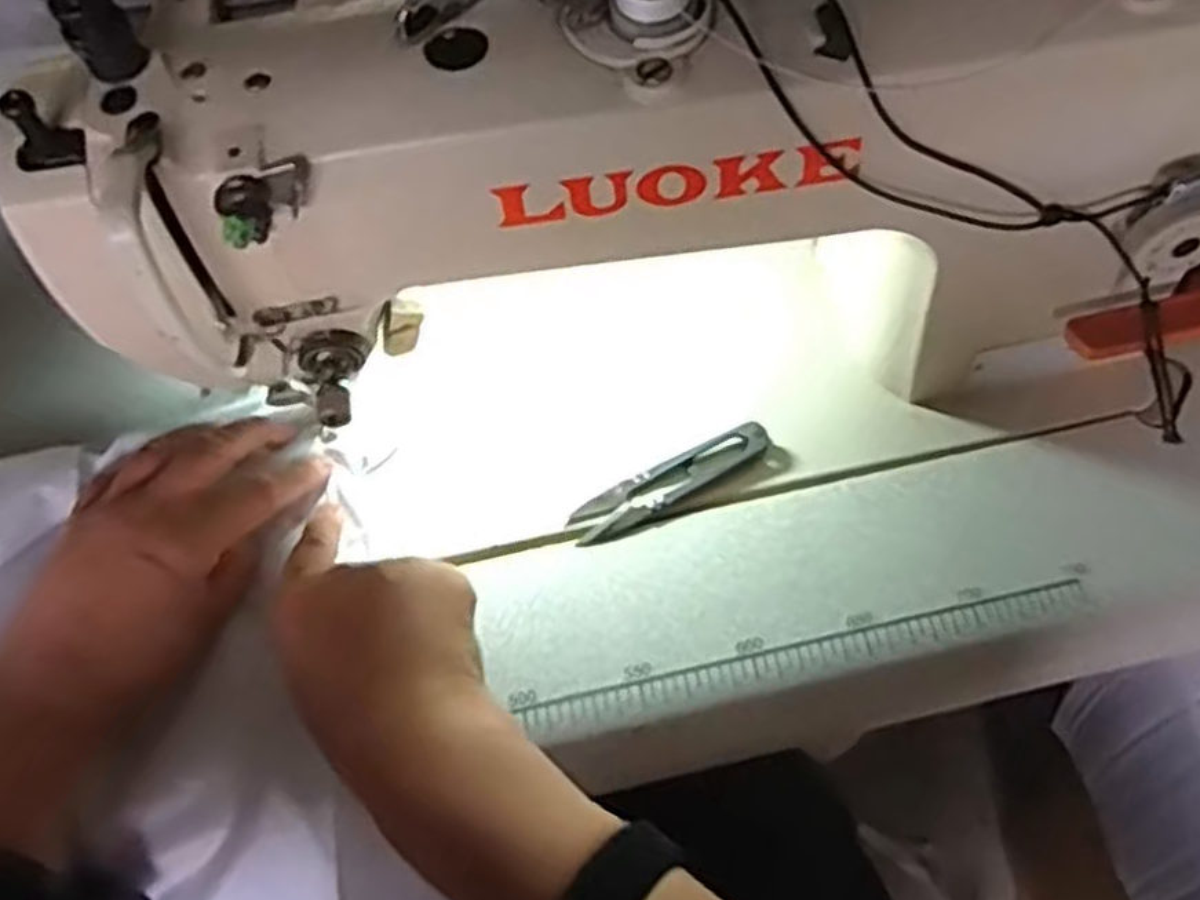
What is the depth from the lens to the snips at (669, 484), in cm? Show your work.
Edge pixels: (571, 536), (770, 439)
Real size parallel to the image plane ≈ 10.6 cm
Size in the image = √((770 - 571)² + (536 - 439)²) = 221 px
Focal length ≈ 1040 px
Depth = focal length × real size / size in the image = 1040 × 10.6 / 221 = 49.9 cm
